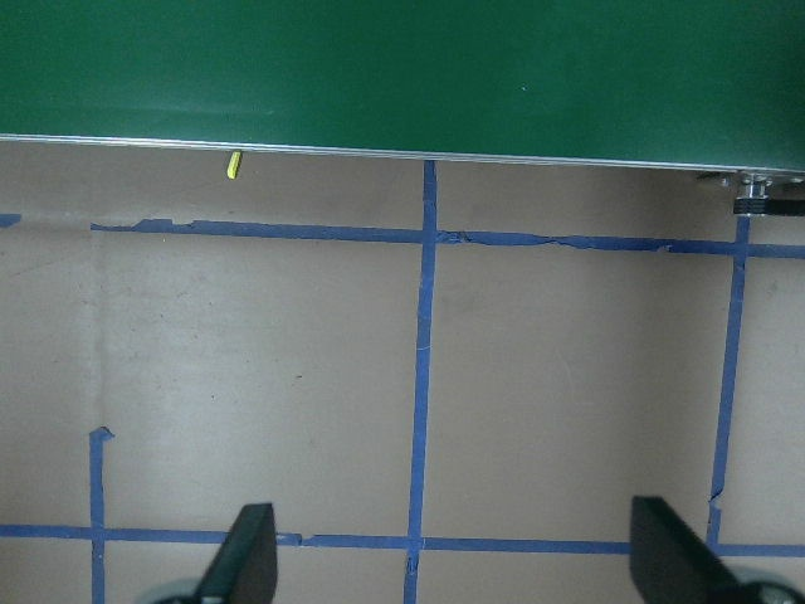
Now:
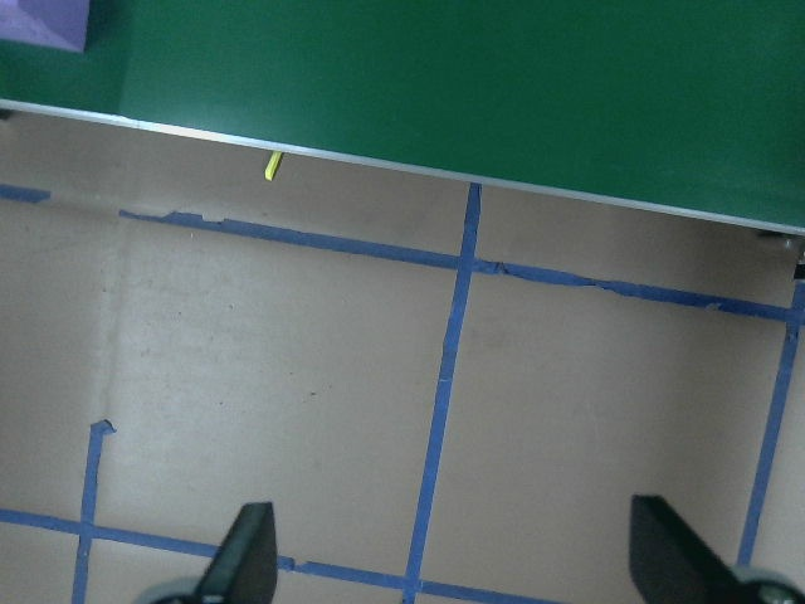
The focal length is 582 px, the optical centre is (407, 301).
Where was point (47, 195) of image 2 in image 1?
[17, 218]
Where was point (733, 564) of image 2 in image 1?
[709, 485]
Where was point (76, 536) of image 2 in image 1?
[88, 541]
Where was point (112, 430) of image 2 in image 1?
[111, 436]
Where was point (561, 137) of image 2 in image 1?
[501, 106]
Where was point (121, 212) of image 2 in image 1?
[92, 226]
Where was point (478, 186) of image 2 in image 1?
[432, 163]
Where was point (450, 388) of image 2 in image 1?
[429, 355]
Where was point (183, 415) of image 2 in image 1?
[177, 413]
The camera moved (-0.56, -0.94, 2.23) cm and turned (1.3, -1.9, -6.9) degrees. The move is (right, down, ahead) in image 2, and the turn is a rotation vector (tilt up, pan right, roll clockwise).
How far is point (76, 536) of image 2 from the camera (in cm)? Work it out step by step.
Match in image 1: (88, 541)
Lens distortion: small
With the camera's turn undone = (88, 541) rotated by (-1.3, 1.9, 6.9) degrees = (83, 513)
Shift in y = 513 - 536 = -23 px
Pixels from centre = 513 - 301 = 212 px
Depth = (focal length × move down - pixels from centre × move ahead) / shift = (582 × (-0.94) - 212 × 2.23) / (-23) = (-547.08 - 472.76) / (-23) = -1019.84 / (-23) = 44.3 cm
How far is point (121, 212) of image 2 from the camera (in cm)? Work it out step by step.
Match in image 1: (92, 226)
Lens distortion: small
With the camera's turn undone = (92, 226) rotated by (-1.3, 1.9, 6.9) degrees = (128, 205)
Shift in x = 128 - 121 = 7 px, too small to triangulate
Depth by eye ≈ 42.4 cm
